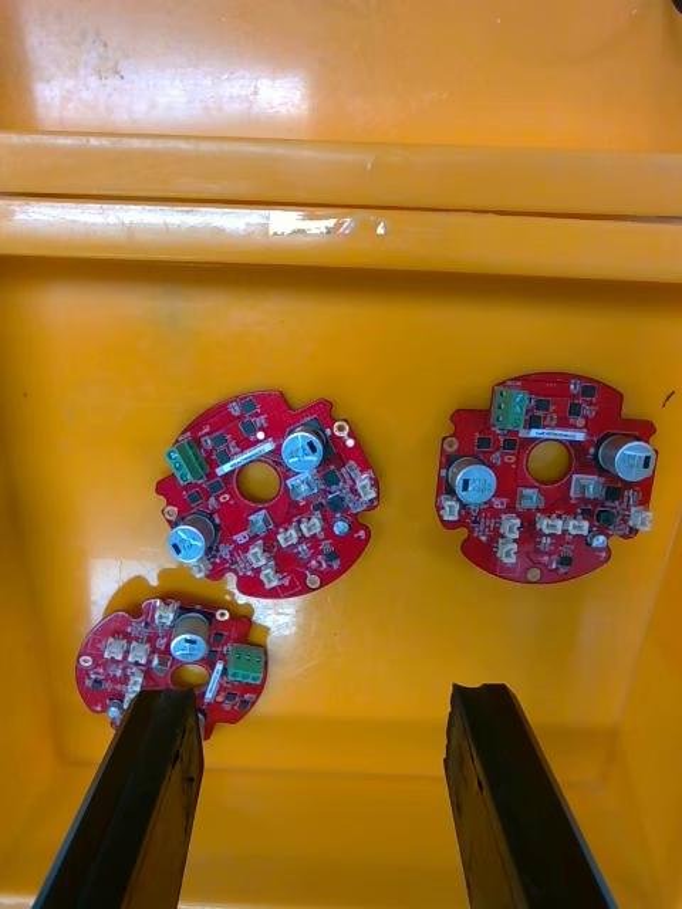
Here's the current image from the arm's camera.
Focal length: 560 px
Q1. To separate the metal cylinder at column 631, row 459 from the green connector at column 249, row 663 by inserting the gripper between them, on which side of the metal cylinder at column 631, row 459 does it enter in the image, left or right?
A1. left

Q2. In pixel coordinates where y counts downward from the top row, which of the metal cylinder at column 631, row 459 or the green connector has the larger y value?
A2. the green connector

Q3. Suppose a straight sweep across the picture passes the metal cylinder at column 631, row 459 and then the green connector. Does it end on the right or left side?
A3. left

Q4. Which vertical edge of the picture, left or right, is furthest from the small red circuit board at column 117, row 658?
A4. right

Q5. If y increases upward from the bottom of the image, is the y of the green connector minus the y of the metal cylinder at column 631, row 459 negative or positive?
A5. negative

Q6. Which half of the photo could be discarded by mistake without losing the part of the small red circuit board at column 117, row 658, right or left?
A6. right

